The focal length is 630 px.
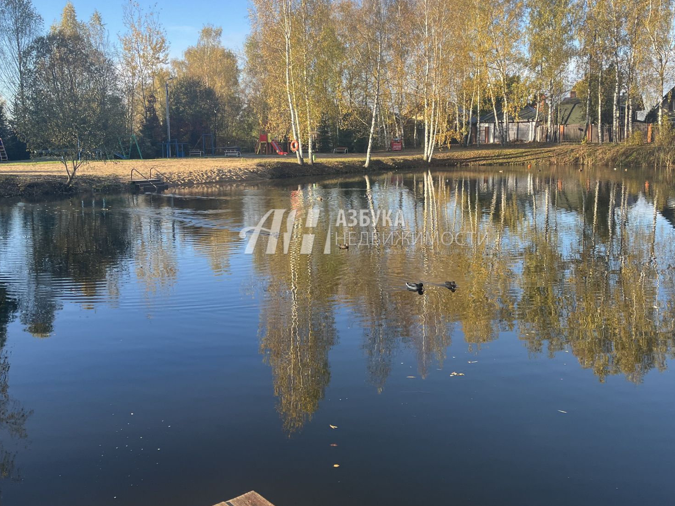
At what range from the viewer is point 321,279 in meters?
10.5

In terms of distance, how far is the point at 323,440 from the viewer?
4.99m

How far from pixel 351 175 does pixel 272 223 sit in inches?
790

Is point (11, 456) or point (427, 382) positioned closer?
point (11, 456)

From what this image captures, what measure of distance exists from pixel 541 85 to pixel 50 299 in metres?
42.5

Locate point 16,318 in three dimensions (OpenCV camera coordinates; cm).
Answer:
(-438, 89, 881)

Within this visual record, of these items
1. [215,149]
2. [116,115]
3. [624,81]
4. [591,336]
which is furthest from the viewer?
[215,149]

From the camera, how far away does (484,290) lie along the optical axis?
9492mm

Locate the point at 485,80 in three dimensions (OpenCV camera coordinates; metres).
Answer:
(10.87, -12.67, 45.15)

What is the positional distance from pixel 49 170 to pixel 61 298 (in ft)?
79.8

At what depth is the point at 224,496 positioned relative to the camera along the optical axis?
4252mm

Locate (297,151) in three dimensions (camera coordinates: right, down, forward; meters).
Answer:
(-2.37, -6.08, 37.33)

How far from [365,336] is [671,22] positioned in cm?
4206

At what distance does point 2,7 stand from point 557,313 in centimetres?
4888

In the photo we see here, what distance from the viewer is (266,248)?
13.5 metres

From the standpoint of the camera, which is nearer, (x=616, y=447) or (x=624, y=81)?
(x=616, y=447)

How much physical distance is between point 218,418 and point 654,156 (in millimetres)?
41231

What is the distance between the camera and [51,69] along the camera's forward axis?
40.1 metres

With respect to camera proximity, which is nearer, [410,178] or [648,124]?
[410,178]

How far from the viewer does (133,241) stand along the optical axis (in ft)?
48.7

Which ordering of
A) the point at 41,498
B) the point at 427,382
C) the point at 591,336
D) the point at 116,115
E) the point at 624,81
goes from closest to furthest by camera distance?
1. the point at 41,498
2. the point at 427,382
3. the point at 591,336
4. the point at 116,115
5. the point at 624,81

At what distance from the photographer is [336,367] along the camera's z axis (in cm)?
653

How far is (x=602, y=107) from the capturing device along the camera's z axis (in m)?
53.1
